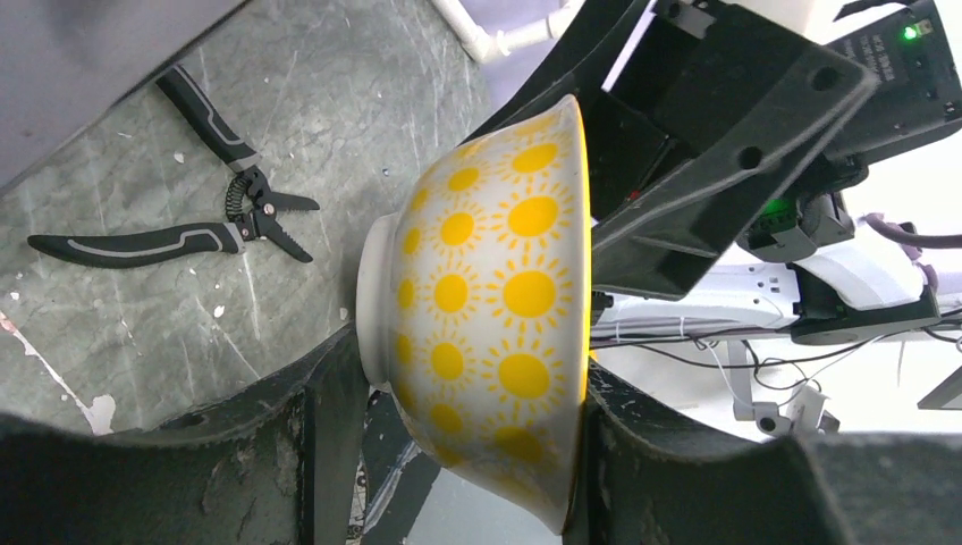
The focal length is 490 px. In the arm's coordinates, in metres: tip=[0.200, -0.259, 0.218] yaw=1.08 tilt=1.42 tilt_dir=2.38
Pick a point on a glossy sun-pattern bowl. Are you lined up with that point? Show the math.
Glossy sun-pattern bowl: pixel (475, 283)
Where the gripper would land, going straight down: (112, 380)
Offset right in the image ≈ -0.041 m, ignoring height (the point only appears right of the landing spot because of the viewpoint)
Offset up in the image ≈ -0.002 m
Image right, in the arm's axes = (cos(yaw), sin(yaw)) = (cos(1.08), sin(1.08)) = (0.471, 0.882)
Image up, in the arm's axes = (-sin(yaw), cos(yaw)) = (-0.882, 0.471)
Move = offset right · image right + offset up · image up = -0.041 · (0.471, 0.882) + (-0.002) · (-0.882, 0.471) = (-0.018, -0.037) m
New position = tip + move = (0.200, -0.259) + (-0.018, -0.037) = (0.182, -0.296) m
Distance to move = √((-0.018)² + (-0.037)²) = 0.041 m
Lined up (within 0.02 m)? 0.041 ≥ 0.02, so no
